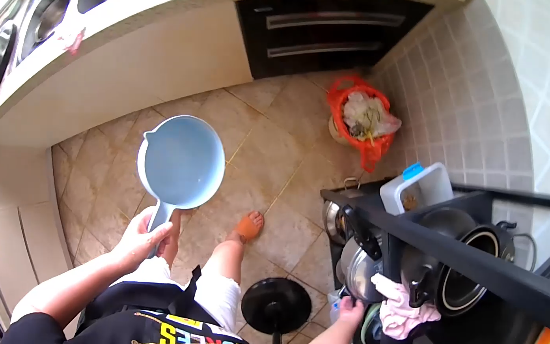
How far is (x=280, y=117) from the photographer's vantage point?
1.205 meters

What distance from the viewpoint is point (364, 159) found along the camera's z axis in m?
0.958

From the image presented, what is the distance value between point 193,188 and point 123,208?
1.116 m

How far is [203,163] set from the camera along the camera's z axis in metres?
0.447

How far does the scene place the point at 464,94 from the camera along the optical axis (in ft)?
1.915

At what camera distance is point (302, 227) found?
122.3 cm

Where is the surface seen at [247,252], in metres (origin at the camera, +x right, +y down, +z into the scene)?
(-0.144, 0.422, 1.227)

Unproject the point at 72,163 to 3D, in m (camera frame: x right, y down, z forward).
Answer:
(-1.306, -0.076, 1.170)

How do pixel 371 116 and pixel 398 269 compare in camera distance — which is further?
pixel 371 116

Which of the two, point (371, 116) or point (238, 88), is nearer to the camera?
point (371, 116)

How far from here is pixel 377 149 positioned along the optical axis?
3.063 feet

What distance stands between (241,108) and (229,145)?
0.198 meters

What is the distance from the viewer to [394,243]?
1.556 feet

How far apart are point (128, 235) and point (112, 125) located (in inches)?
46.90

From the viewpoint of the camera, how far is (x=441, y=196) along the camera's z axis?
2.246 ft

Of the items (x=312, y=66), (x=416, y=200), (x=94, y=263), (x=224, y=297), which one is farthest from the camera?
(x=312, y=66)

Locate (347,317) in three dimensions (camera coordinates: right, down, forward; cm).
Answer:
(19.4, 38.2, 54.3)

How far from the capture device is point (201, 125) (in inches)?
17.26

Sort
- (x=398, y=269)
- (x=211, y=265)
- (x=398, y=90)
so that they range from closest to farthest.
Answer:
(x=398, y=269)
(x=211, y=265)
(x=398, y=90)

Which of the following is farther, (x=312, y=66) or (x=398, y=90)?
(x=312, y=66)

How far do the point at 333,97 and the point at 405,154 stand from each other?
42.7cm

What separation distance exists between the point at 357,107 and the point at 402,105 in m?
0.252

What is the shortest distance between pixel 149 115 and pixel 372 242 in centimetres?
123.4
